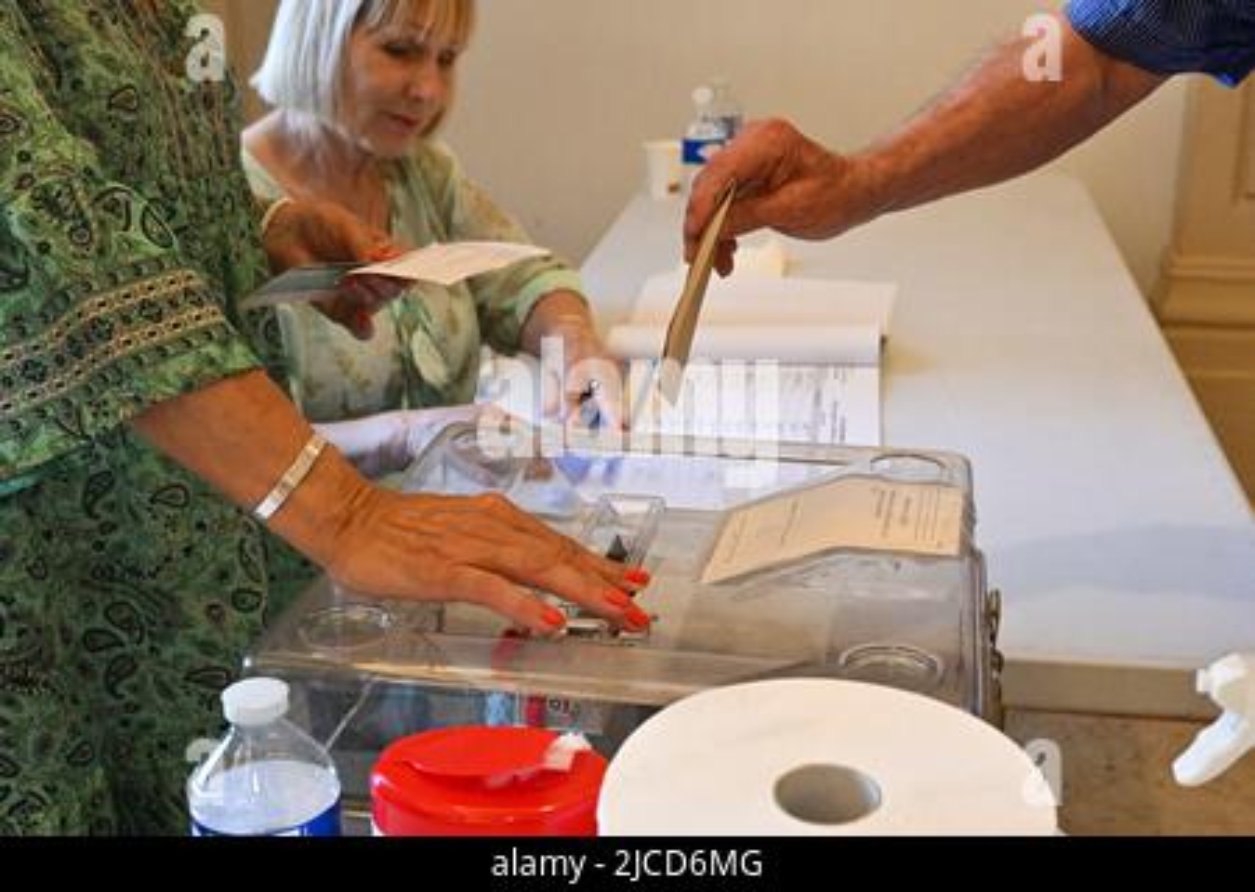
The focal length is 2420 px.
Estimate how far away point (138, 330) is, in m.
1.327
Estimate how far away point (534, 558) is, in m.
1.372
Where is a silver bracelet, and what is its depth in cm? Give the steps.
Position in the image: (291, 478)
Opposite edges: (260, 519), (322, 436)
Size in the image = √((322 - 260)² + (519 - 436)²) = 104 px
Physical size ≈ 5.8 cm
Depth = focal length · physical size / size in the image = 2420 · 5.8 / 104 = 135.0 cm
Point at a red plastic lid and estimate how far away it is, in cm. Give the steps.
Position in the image: (483, 784)
Opposite edges: (372, 784), (601, 787)
Size in the image = √((601 - 372)² + (787 - 784)²) = 229 px
Physical size ≈ 11.1 cm
Depth = focal length · physical size / size in the image = 2420 · 11.1 / 229 = 117.3 cm
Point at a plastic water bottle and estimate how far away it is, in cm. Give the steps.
Position in the image: (263, 773)
Opposite edges: (241, 681), (280, 834)
Size in the image = √((280 - 241)² + (834 - 681)²) = 158 px
Physical size ≈ 8.1 cm
Depth = focal length · physical size / size in the image = 2420 · 8.1 / 158 = 124.1 cm
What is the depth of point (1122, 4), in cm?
185.6
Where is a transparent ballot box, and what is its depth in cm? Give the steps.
Position in the image: (690, 617)
Opposite edges: (249, 662), (980, 561)
Size in the image = √((980 - 249)² + (662 - 561)²) = 738 px
Physical size ≈ 41.6 cm
Depth = focal length · physical size / size in the image = 2420 · 41.6 / 738 = 136.4 cm
